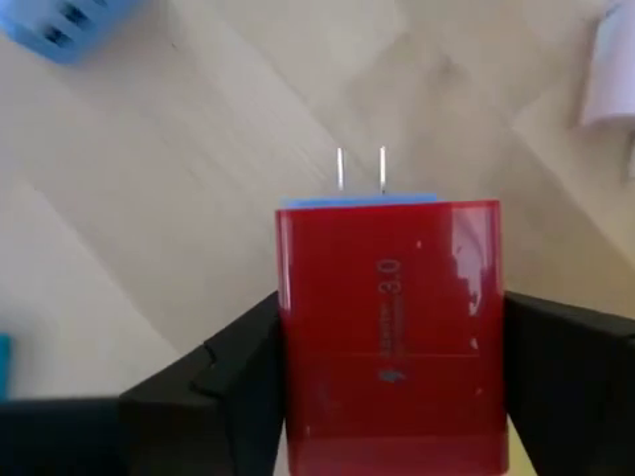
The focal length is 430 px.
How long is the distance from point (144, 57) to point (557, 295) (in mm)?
168

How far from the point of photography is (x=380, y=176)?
0.487ft

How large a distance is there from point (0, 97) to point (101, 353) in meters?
0.10

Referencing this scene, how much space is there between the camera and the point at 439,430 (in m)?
0.08

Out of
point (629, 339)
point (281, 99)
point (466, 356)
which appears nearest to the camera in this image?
point (629, 339)

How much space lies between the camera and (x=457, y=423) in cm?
8.1

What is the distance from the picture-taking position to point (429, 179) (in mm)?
146

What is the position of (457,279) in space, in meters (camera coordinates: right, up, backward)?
(0.027, -0.008, -0.081)

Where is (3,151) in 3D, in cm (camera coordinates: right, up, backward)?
(-11.4, 3.2, -16.5)

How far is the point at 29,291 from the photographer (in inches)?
6.48

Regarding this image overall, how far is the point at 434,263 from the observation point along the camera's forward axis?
8.1 cm

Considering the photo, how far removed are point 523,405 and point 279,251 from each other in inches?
2.22

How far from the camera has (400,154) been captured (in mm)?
147

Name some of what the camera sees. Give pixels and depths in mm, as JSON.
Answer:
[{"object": "red charger block", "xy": [389, 329], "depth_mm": 82}, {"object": "blue block", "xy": [61, 27], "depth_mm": 137}]

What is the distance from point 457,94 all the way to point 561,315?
96 millimetres

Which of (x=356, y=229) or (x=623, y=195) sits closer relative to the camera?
(x=356, y=229)

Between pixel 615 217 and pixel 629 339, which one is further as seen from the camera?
pixel 615 217

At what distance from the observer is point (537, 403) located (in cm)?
7.5
